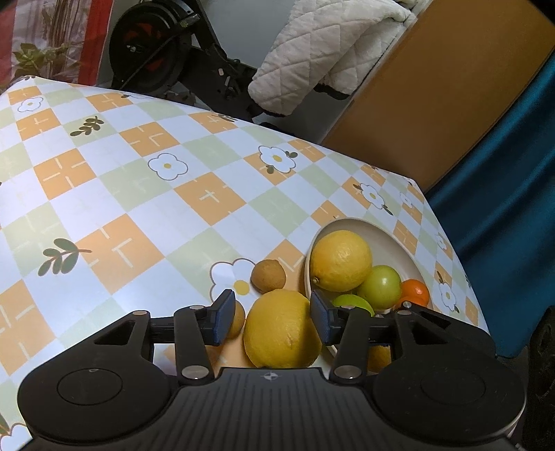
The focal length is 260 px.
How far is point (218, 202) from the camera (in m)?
0.26
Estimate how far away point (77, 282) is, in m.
0.15
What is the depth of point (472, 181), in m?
0.52
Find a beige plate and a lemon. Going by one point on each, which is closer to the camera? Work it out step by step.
Beige plate: at (388, 252), depth ≈ 31.5 cm
Lemon: at (342, 257), depth ≈ 21.5 cm
Depths: 21.5 < 31.5
Closer to the camera: lemon
